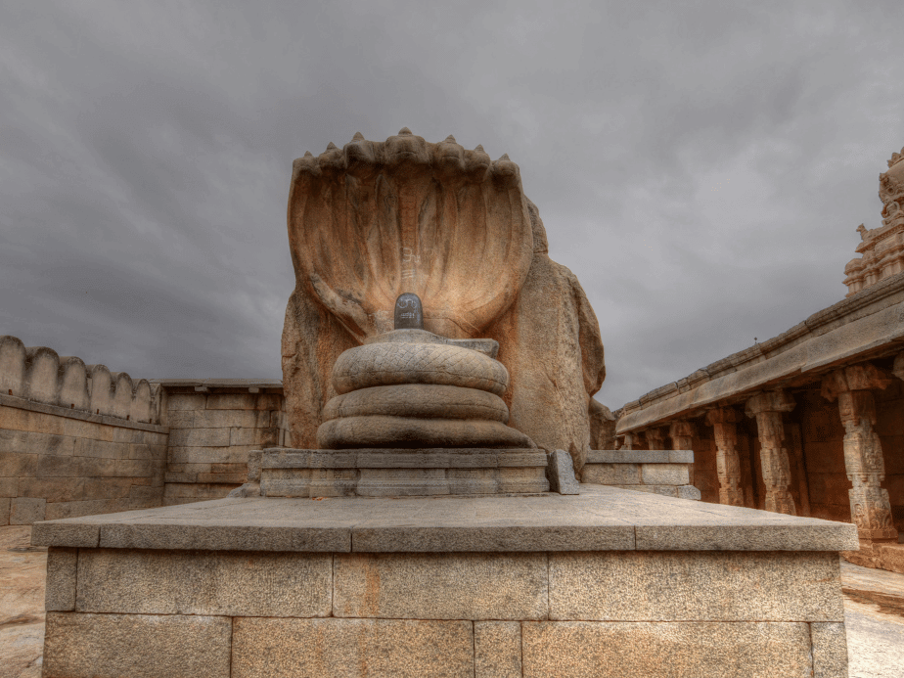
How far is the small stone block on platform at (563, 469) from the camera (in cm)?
440.6
